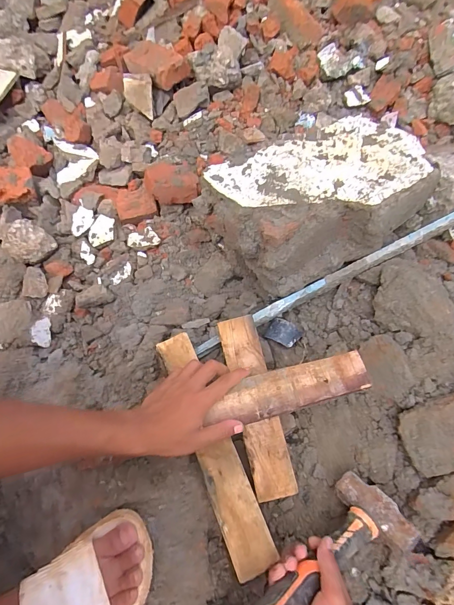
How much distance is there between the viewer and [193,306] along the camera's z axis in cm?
62.2

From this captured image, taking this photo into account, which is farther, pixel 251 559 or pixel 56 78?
pixel 56 78

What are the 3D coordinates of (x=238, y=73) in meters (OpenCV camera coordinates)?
(0.026, -0.525, 0.776)

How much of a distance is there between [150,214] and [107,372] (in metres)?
0.326

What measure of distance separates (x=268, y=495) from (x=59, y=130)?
86.9cm

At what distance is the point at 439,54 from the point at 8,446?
1.031 metres

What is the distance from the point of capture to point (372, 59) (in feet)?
2.454

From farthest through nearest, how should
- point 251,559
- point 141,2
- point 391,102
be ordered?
point 141,2, point 391,102, point 251,559

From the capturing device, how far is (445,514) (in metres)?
0.423

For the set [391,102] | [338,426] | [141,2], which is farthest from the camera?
[141,2]

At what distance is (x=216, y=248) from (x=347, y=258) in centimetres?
24.9

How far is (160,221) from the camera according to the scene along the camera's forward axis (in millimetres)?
696

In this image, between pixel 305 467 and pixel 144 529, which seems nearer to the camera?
pixel 144 529

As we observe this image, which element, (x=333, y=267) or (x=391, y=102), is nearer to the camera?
(x=333, y=267)

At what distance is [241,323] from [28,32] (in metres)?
1.043

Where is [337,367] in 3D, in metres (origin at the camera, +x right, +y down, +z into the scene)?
(0.146, 0.085, 0.445)

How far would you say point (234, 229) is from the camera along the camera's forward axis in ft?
1.825

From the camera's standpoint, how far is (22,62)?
2.780 ft

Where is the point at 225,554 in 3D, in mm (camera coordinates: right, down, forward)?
(-2, 331, 443)

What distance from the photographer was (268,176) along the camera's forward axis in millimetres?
564

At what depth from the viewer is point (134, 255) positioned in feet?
2.203

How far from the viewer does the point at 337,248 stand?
585 mm

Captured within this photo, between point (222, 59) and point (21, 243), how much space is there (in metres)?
0.577
